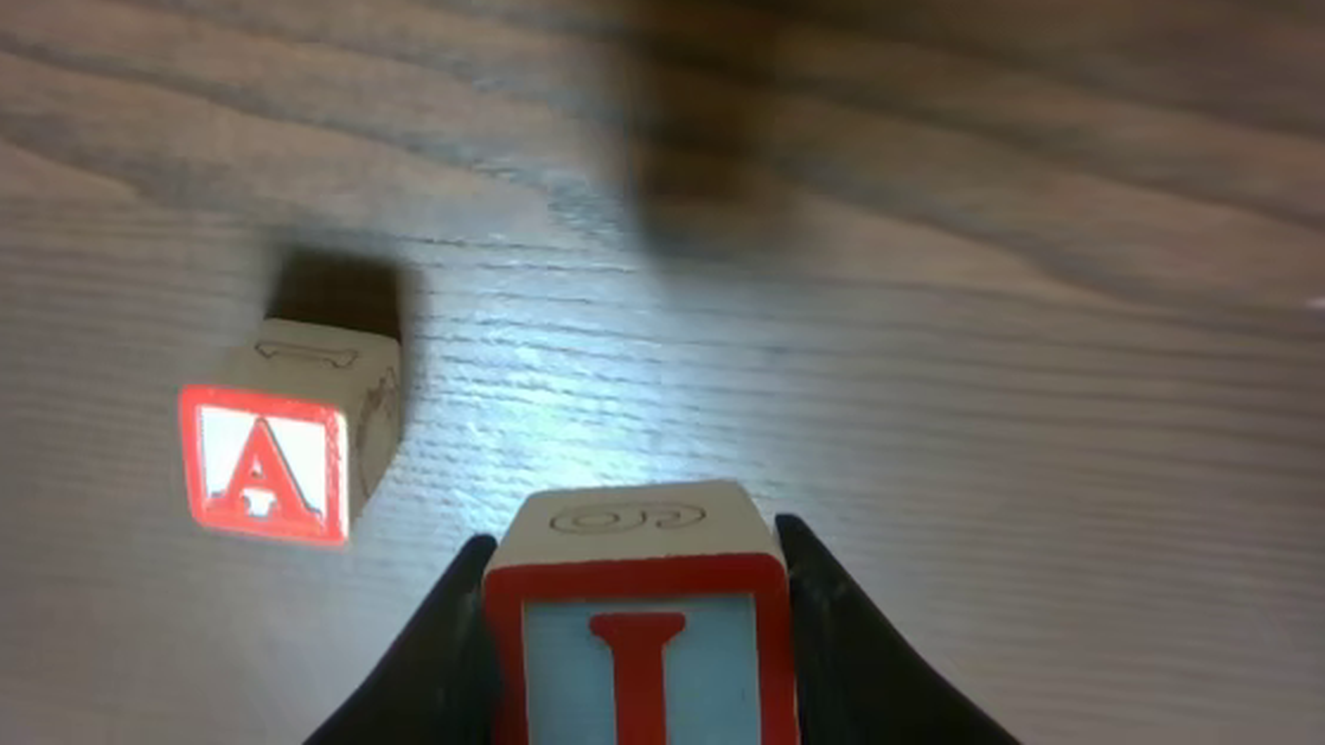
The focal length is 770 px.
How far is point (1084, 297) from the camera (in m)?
0.144
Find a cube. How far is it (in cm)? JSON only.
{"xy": [295, 414], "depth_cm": 12.9}
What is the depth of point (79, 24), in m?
0.138
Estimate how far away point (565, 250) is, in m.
0.147
